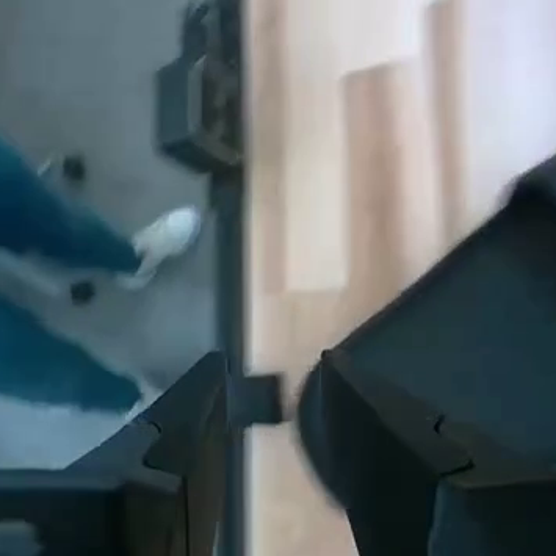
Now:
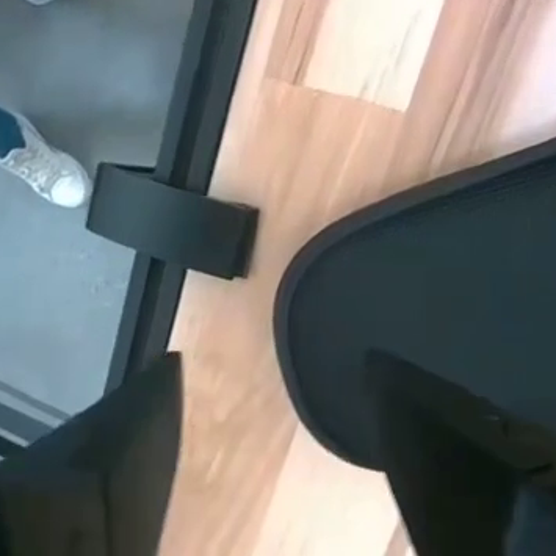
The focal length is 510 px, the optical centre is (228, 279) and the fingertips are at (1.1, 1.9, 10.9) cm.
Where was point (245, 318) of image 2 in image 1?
[291, 452]
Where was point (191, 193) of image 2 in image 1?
[236, 377]
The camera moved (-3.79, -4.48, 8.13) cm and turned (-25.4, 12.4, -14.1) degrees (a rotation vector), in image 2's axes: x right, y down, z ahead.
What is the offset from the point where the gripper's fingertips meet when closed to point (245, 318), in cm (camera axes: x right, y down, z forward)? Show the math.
Same point in image 1: (291, 452)
Lens distortion: small
Corrected for the turn = (291, 452) rotated by (25.4, -12.4, 14.1) degrees = (164, 217)
Shift in y = 217 - 318 = -101 px
Pixels from centre = 217 - 279 = -62 px
Depth = (focal length × move down - pixels from centre × move ahead) / shift = (510 × (-4.48) - (-62) × 8.13) / (-101) = (-2284.8 - (-504.06)) / (-101) = -1780.74 / (-101) = 17.6 cm
Right of the camera = (x - centre x) × depth / focal length = (245 - 228) × 17.6 / 510 = 0.6 cm
Down from the camera = (y - centre y) × depth / focal length = (318 - 279) × 17.6 / 510 = 1.3 cm
Offset = (right, down, depth) - fingertips = (0.6, 1.3, 17.6) - (1.1, 1.9, 10.9) = (-0.5, -0.6, 6.7) cm
Between the fingers? no
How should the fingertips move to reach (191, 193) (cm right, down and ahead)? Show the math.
Same point in image 1: (236, 377)
Lens distortion: small
Corrected for the turn = (236, 377) rotated by (25.4, -12.4, 14.1) degrees = (126, 133)
Shift in x = 126 - 191 = -65 px
Pixels from centre = 126 - 228 = -102 px
Depth = (focal length × move right - pixels from centre × move ahead) / shift = (510 × (-3.79) - (-102) × 8.13) / (-65) = (-1932.9 - (-829.26)) / (-65) = -1103.64 / (-65) = 17.0 cm
Right of the camera = (x - centre x) × depth / focal length = (191 - 228) × 17.0 / 510 = -1.2 cm
Down from the camera = (y - centre y) × depth / focal length = (193 - 279) × 17.0 / 510 = -2.9 cm
Offset = (right, down, depth) - fingertips = (-1.2, -2.9, 17.0) - (1.1, 1.9, 10.9) = (-2.3, -4.8, 6.1) cm
Between the fingers? no
